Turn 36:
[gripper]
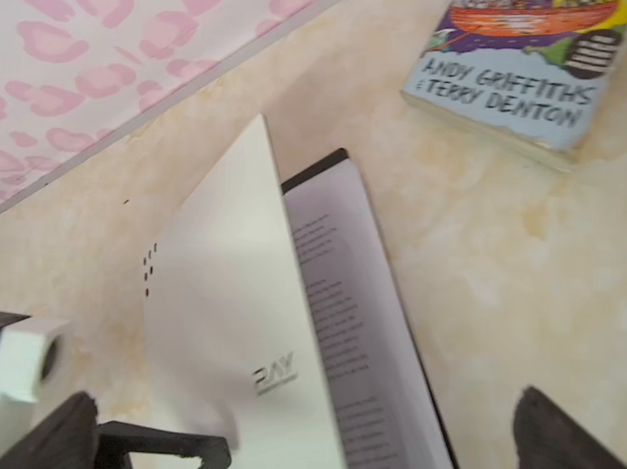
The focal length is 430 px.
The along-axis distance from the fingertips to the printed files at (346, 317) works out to 7.0 in.
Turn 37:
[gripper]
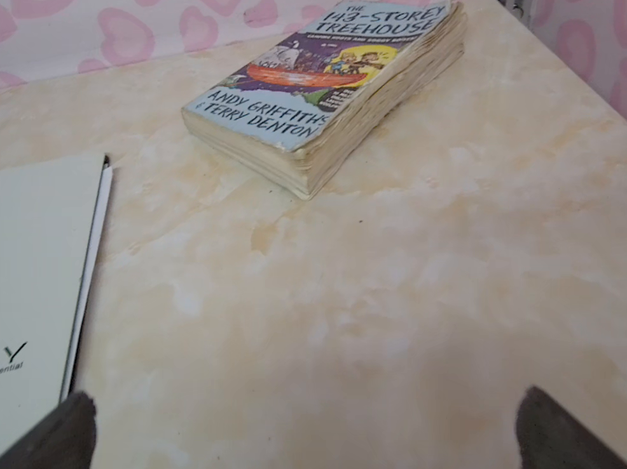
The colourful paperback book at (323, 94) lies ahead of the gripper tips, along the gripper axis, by 8.7 in.
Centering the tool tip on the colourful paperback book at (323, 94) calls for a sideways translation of 0.7 in right.
